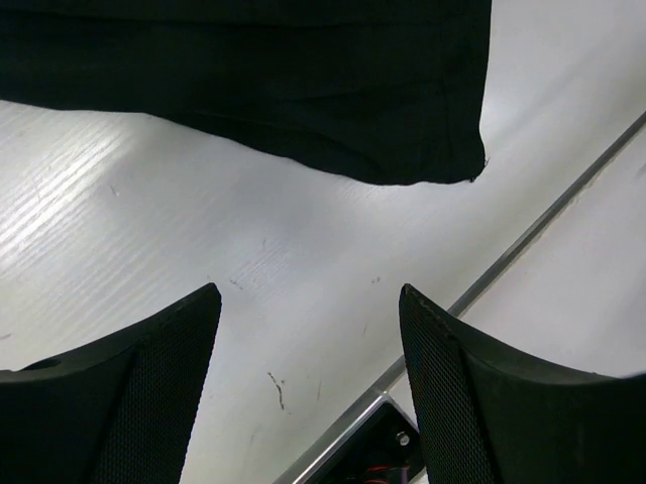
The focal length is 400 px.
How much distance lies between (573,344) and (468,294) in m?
0.193

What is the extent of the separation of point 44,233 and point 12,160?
0.145 feet

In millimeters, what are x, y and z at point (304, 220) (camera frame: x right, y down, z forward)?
(-14, -19, 302)

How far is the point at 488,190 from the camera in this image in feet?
1.202

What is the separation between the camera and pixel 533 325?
0.431 m

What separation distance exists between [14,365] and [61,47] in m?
0.195

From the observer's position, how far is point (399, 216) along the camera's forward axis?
13.16 inches

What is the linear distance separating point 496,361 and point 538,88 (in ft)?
1.207

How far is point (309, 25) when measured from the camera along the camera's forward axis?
264mm

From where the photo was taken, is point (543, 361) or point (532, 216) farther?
point (532, 216)

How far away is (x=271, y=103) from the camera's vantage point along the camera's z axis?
267mm

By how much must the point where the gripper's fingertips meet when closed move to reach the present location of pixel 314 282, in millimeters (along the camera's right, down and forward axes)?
(-1, 13, 168)

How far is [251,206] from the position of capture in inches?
11.15

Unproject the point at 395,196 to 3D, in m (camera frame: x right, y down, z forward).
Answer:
(0.060, -0.041, 0.328)

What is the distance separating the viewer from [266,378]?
322mm

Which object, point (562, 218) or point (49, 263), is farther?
point (562, 218)

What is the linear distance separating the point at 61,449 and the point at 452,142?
1.088 ft

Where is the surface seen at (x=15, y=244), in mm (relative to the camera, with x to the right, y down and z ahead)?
(-183, -1, 233)

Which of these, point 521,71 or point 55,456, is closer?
point 55,456

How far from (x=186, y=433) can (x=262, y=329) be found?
199mm

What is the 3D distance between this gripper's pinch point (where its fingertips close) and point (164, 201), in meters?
0.155

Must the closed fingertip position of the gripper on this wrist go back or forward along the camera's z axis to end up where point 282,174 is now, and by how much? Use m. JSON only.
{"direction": "forward", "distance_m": 0.137}

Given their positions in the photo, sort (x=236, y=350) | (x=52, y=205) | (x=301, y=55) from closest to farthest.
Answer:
1. (x=52, y=205)
2. (x=301, y=55)
3. (x=236, y=350)

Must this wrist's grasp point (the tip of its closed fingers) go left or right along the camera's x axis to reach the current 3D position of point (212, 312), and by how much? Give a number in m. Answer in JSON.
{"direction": "left", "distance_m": 0.032}

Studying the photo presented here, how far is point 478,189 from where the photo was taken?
0.362m

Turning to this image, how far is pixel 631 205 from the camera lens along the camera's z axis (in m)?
0.447

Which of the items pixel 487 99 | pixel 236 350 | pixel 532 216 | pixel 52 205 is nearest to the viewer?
pixel 52 205
